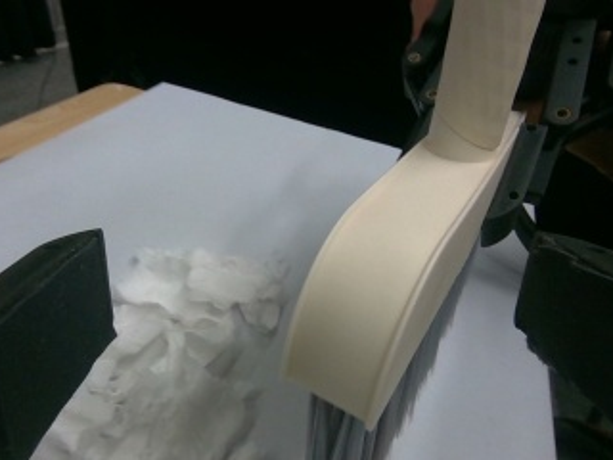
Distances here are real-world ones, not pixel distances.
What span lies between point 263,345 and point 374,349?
0.675 ft

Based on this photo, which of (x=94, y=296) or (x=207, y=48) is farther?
(x=207, y=48)

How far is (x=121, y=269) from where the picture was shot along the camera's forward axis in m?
0.305

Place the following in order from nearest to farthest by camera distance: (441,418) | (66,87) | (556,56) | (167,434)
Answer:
(556,56)
(167,434)
(441,418)
(66,87)

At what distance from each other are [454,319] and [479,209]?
0.753ft

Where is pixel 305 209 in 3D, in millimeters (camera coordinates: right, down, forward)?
(-2, -19, 401)

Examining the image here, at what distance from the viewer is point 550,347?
0.081 m

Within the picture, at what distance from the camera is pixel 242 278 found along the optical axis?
0.294 metres

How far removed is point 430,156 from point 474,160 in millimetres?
12

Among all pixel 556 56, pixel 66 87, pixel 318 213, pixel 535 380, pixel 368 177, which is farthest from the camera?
pixel 66 87

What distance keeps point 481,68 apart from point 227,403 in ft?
0.631

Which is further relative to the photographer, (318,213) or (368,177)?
(368,177)

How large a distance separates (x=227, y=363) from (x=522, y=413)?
189mm

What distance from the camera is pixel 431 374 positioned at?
282 millimetres

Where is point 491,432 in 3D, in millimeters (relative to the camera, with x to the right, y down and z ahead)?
(111, 122, 258)

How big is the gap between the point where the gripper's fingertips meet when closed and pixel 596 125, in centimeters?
12.0

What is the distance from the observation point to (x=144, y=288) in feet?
0.963

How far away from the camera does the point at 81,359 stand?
0.074m

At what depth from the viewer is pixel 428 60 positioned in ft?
0.605

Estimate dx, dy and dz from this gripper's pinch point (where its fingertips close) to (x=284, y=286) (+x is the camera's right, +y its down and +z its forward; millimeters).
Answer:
(-18, 35, 200)

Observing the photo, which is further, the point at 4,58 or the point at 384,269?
the point at 4,58

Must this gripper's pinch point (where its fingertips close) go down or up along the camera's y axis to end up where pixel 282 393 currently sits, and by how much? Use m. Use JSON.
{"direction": "down", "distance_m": 0.091}

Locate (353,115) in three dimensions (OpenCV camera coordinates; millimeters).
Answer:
(97, -241, 889)

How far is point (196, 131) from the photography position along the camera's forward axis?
1.611ft

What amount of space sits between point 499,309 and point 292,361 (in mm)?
301

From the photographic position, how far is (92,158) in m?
0.414

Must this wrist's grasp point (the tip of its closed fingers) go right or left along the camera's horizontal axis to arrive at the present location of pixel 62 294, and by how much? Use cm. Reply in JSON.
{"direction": "left", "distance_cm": 4.3}
